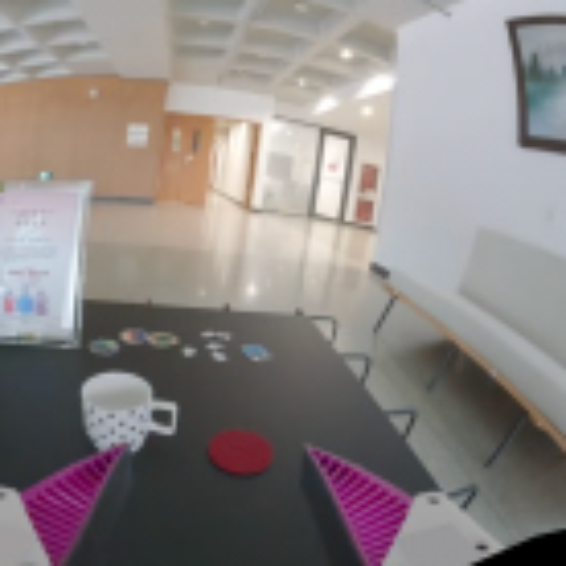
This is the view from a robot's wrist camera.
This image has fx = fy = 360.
Input: Give the pixel coordinates of a dark table. Don't guess: give 'not visible' if it isn't shown.
Output: (6, 412)
Input: What's the distance from my viewpoint to the standing sign card? Tell me briefly. Don't guess: give 'not visible' if it isn't shown.
Output: 2 ft from the camera.
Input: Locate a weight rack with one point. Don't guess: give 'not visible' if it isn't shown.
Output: not visible
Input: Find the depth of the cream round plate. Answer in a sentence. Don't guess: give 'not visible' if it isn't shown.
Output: not visible
